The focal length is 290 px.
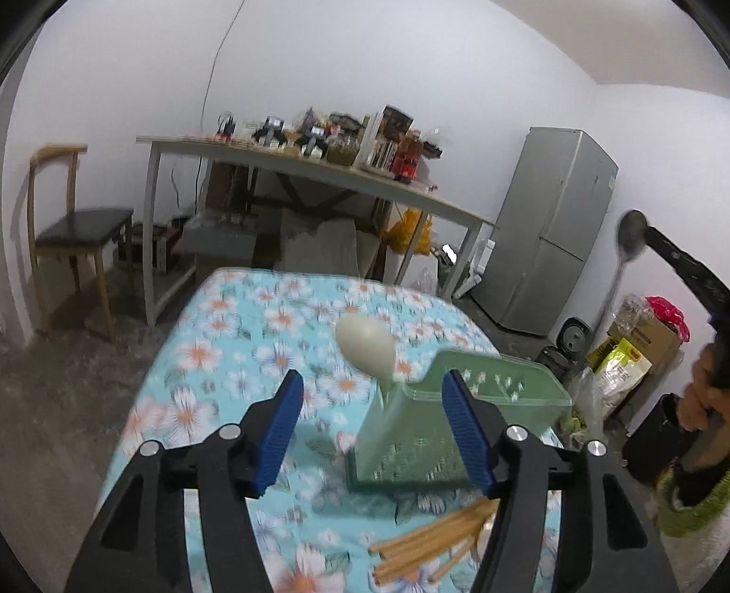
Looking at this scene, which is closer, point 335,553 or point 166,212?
point 335,553

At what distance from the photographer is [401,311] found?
21.50 inches

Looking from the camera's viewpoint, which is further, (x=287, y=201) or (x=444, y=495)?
(x=287, y=201)

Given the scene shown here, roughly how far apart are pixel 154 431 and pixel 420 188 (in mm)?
1320

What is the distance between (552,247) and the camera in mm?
1650

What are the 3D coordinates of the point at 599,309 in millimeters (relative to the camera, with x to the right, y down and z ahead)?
(1761, 81, 1641)

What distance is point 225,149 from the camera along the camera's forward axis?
66.1cm

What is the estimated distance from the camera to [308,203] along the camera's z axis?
1.664 metres

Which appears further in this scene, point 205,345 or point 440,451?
point 205,345

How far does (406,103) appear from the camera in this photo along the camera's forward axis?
1685 millimetres

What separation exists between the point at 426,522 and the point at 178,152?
990 mm

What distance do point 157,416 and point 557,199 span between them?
2.091m

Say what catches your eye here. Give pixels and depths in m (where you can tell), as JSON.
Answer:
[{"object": "green holder", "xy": [416, 441], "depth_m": 0.187}, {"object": "grey fridge", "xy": [551, 226], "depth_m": 1.575}, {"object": "cream spoon", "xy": [364, 345], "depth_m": 0.208}, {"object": "metal spoon", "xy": [629, 237]}, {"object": "floral tablecloth", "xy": [219, 366], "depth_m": 0.296}]

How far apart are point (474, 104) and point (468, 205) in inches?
32.41

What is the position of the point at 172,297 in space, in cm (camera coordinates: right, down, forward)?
(-86.2, -0.3, 108.4)

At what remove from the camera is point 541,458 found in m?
0.058

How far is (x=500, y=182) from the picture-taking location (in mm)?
2028

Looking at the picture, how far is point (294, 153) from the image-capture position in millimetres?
719
